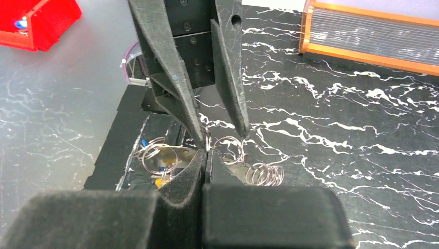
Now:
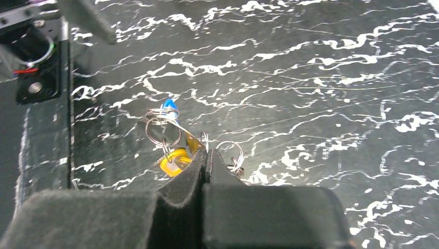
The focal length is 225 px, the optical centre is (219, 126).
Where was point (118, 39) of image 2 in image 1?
[242, 82]
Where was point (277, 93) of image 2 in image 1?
[394, 194]
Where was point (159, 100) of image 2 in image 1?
[268, 153]
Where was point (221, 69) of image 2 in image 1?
[336, 146]
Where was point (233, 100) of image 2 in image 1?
[343, 183]
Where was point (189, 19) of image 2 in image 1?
[313, 86]
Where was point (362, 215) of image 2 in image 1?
out of view
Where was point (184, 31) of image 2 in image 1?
[305, 95]
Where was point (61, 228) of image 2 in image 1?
on the gripper
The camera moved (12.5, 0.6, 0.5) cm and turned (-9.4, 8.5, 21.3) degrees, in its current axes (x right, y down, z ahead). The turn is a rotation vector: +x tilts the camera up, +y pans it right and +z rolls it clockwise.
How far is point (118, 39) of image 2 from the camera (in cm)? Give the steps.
In image 1: (242, 82)
Lens distortion: small
Corrected for the turn = (242, 82) rotated by (9.4, -8.5, -21.3) degrees = (184, 43)
Disparity in x = 184 - 118 = 66 px
Pixels from centre = 184 - 219 = -35 px
Depth = (focal length · move right - pixels from centre · move ahead) / disparity = (225 · 12.5 - (-35) · 0.5) / 66 = (2812.5 - (-17.5)) / 66 = 2830 / 66 = 42.9 cm
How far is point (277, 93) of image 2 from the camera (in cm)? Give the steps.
In image 1: (394, 194)
Lens distortion: small
Corrected for the turn = (394, 194) rotated by (9.4, -8.5, -21.3) degrees = (349, 97)
Disparity in x = 349 - 277 = 72 px
Pixels from centre = 349 - 219 = 130 px
Depth = (focal length · move right - pixels from centre · move ahead) / disparity = (225 · 12.5 - 130 · 0.5) / 72 = (2812.5 - 65) / 72 = 2747.5 / 72 = 38.2 cm
